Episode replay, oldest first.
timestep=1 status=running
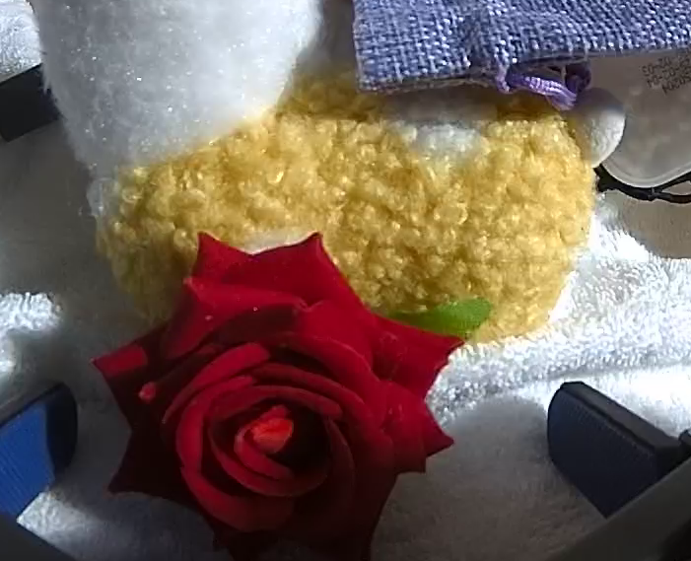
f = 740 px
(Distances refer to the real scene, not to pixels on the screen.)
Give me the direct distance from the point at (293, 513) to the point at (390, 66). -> distance from the point at (293, 513) to the point at (390, 66) is roughly 7.6 cm
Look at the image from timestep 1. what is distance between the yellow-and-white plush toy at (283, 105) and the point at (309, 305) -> Going straight from the yellow-and-white plush toy at (283, 105) to the point at (309, 305) covers 3.9 cm.
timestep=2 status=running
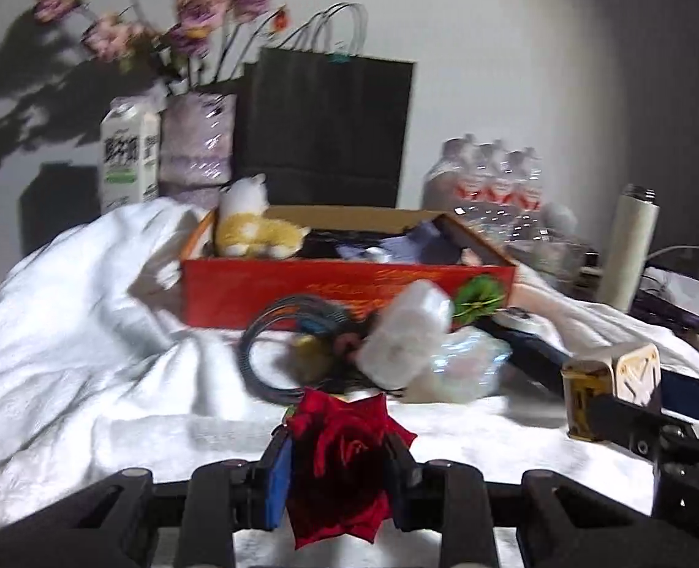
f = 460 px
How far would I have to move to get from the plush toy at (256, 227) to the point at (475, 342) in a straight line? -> Straight-line distance, the plush toy at (256, 227) to the point at (475, 342): 31.3 cm.
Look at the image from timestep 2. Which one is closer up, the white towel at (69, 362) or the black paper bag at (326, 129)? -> Between the white towel at (69, 362) and the black paper bag at (326, 129), the lens is nearest to the white towel.
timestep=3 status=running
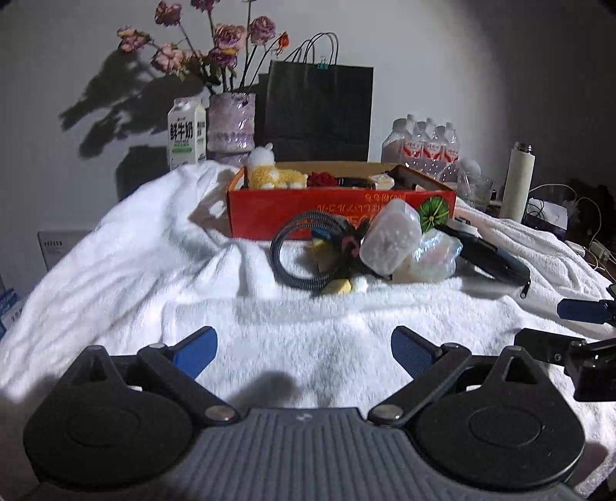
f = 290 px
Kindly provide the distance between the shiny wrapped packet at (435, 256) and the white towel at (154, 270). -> The real-world distance between the shiny wrapped packet at (435, 256) and the white towel at (154, 270) is approximately 29.9 cm.
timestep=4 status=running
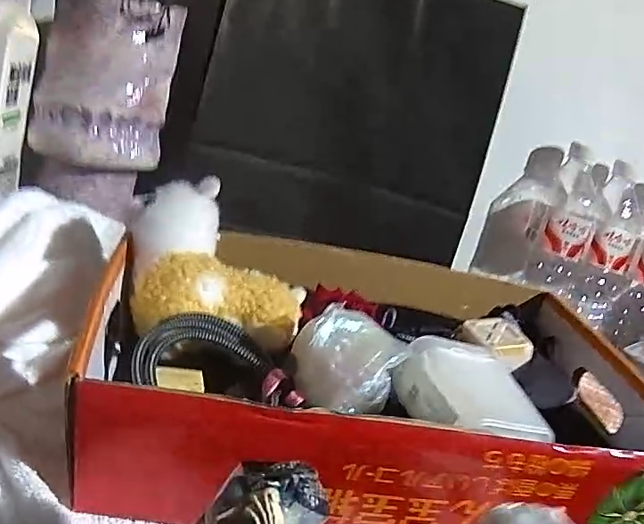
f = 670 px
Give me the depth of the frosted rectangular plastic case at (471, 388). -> By my estimate, the frosted rectangular plastic case at (471, 388) is 34.6 cm from the camera.
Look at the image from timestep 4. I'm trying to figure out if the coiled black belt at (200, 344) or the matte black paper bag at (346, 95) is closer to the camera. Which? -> The coiled black belt at (200, 344) and the matte black paper bag at (346, 95) differ in depth, and the closer of them is the coiled black belt.
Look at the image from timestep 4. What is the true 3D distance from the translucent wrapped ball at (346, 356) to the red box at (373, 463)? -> A straight line from the translucent wrapped ball at (346, 356) to the red box at (373, 463) would be 8.1 cm long.
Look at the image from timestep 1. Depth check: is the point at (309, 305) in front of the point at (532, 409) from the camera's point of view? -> yes
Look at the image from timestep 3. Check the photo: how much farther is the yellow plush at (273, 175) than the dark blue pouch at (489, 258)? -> Seen from the camera, the yellow plush at (273, 175) lies further off than the dark blue pouch at (489, 258) by about 22.4 cm.
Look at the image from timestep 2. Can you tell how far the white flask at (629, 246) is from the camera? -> Seen from the camera, the white flask at (629, 246) lies at a depth of 62.5 cm.
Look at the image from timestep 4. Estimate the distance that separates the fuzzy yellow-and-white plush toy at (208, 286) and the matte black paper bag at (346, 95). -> The distance of the fuzzy yellow-and-white plush toy at (208, 286) from the matte black paper bag at (346, 95) is about 25.7 cm.
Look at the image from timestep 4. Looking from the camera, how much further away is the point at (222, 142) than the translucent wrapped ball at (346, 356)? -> The distance from the camera to the point at (222, 142) minus the distance to the translucent wrapped ball at (346, 356) comes out to 21.5 cm.
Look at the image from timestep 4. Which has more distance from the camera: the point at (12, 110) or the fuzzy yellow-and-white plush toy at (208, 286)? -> Given the fuzzy yellow-and-white plush toy at (208, 286) and the point at (12, 110), the farther one from the lens is the point at (12, 110).
